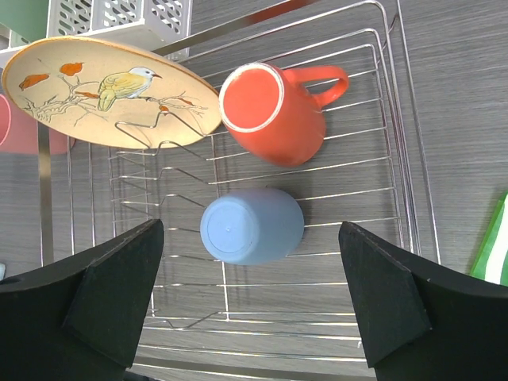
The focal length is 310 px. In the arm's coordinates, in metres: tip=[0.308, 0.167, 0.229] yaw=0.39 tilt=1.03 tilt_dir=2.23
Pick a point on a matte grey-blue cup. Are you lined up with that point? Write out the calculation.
Matte grey-blue cup: at (251, 226)
Spot straight below the gripper: (329, 223)
Error right in the picture ≈ -0.034 m
Error up in the picture ≈ -0.001 m
Picture right, in the arm's axes = (cos(yaw), sin(yaw)) = (cos(0.39), sin(0.39)) = (0.925, 0.380)
Picture up, in the arm's axes = (-sin(yaw), cos(yaw)) = (-0.380, 0.925)
Move = error right · picture right + error up · picture up = -0.034 · (0.925, 0.380) + (-0.001) · (-0.380, 0.925) = (-0.031, -0.014) m
Goal = tip + move = (0.308, 0.167) + (-0.031, -0.014) = (0.277, 0.153) m
Length of the move = √((-0.031)² + (-0.014)²) = 0.034 m
Lined up (within 0.02 m)? 0.034 ≥ 0.02, so no
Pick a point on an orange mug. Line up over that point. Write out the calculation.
Orange mug: at (274, 118)
Spot straight below the gripper: (329, 223)
Error right in the picture ≈ -0.016 m
Error up in the picture ≈ 0.080 m
Picture right, in the arm's axes = (cos(yaw), sin(yaw)) = (cos(0.39), sin(0.39)) = (0.925, 0.380)
Picture up, in the arm's axes = (-sin(yaw), cos(yaw)) = (-0.380, 0.925)
Move = error right · picture right + error up · picture up = -0.016 · (0.925, 0.380) + 0.080 · (-0.380, 0.925) = (-0.045, 0.068) m
Goal = tip + move = (0.308, 0.167) + (-0.045, 0.068) = (0.263, 0.235) m
Length of the move = √((-0.045)² + 0.068²) = 0.082 m
Already lined up (within 0.02 m)? 0.082 ≥ 0.02, so no
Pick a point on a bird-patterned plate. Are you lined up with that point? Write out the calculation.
Bird-patterned plate: at (101, 91)
Spot straight below the gripper: (329, 223)
Error right in the picture ≈ -0.199 m
Error up in the picture ≈ 0.131 m
Picture right, in the arm's axes = (cos(yaw), sin(yaw)) = (cos(0.39), sin(0.39)) = (0.925, 0.380)
Picture up, in the arm's axes = (-sin(yaw), cos(yaw)) = (-0.380, 0.925)
Move = error right · picture right + error up · picture up = -0.199 · (0.925, 0.380) + 0.131 · (-0.380, 0.925) = (-0.234, 0.046) m
Goal = tip + move = (0.308, 0.167) + (-0.234, 0.046) = (0.074, 0.213) m
Length of the move = √((-0.234)² + 0.046²) = 0.238 m
Lined up (within 0.02 m)? 0.238 ≥ 0.02, so no
